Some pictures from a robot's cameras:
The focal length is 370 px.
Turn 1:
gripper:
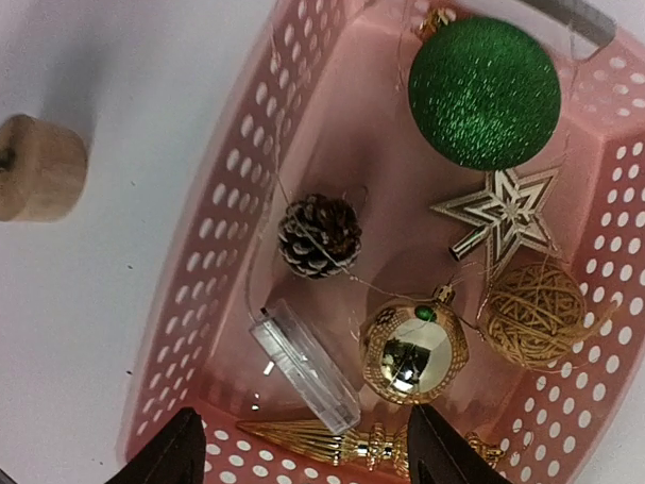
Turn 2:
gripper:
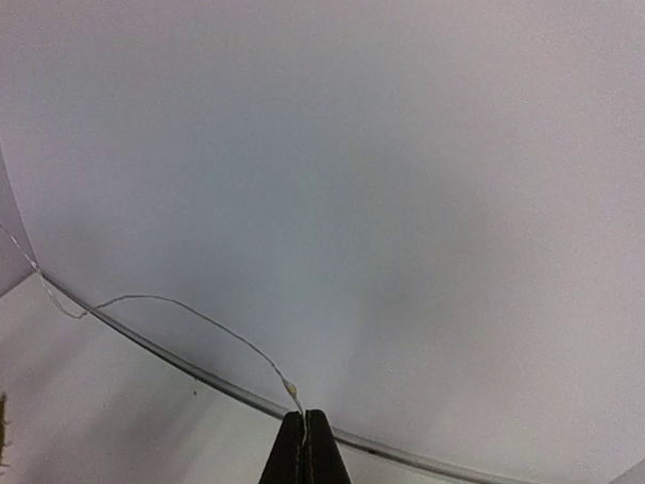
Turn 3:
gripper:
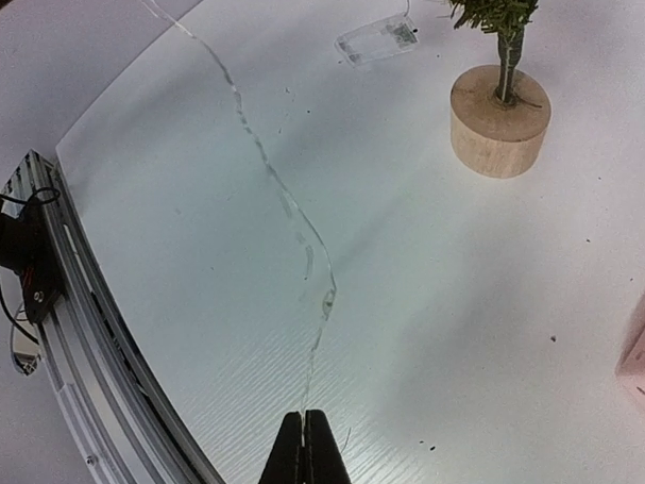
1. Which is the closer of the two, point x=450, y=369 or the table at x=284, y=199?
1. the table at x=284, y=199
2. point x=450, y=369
2
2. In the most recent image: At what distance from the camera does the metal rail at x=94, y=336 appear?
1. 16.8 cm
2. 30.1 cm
2
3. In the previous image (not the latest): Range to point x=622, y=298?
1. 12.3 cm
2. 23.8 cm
2
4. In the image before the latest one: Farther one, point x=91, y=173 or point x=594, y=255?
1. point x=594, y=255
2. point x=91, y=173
2
